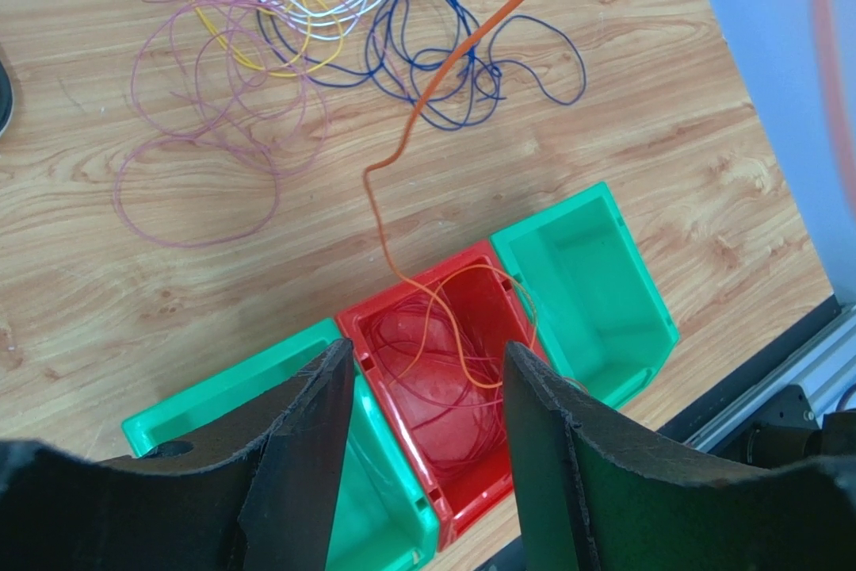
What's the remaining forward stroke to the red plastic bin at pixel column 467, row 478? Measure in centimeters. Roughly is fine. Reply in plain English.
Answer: Projected onto the approach axis, the distance from the fingertips to the red plastic bin at pixel column 467, row 478 comes to 6cm.
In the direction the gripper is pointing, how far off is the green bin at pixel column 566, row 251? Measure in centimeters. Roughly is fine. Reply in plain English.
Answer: The green bin at pixel column 566, row 251 lies ahead of the gripper tips, along the gripper axis, by 24cm.
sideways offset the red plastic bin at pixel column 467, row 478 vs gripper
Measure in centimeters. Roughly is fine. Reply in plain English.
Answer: Compared with the fingertips, the red plastic bin at pixel column 467, row 478 sits off to the side by 3cm to the right.
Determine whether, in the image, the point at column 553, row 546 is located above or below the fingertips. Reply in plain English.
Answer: The point at column 553, row 546 appears below the fingertips in the image.
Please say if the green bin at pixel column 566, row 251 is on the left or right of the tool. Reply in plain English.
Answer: To center on the green bin at pixel column 566, row 251, the arm must translate right.
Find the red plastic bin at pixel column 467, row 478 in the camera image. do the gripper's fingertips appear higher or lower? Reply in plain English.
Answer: The gripper's fingertips are higher in the camera image.
